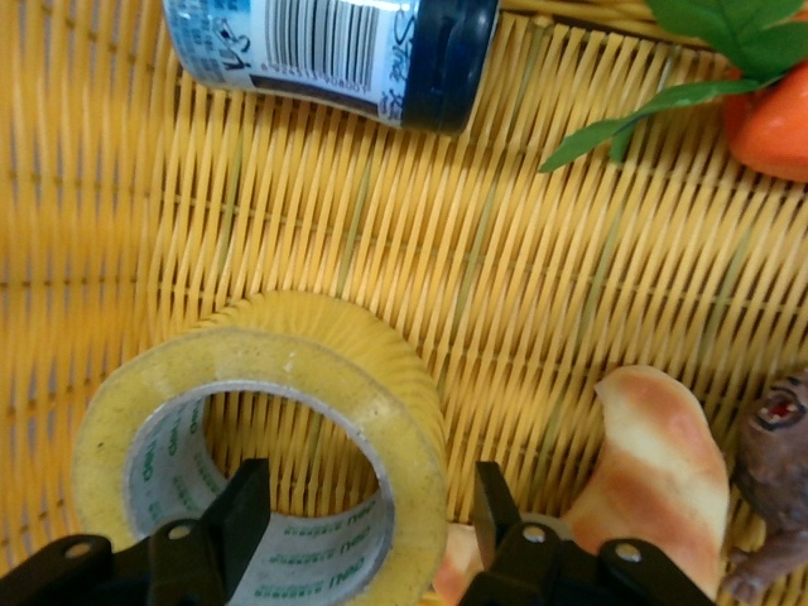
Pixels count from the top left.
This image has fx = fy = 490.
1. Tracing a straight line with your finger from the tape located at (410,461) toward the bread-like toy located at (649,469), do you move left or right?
right
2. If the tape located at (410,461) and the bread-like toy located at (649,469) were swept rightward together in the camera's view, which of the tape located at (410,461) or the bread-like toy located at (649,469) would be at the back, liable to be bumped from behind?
the tape
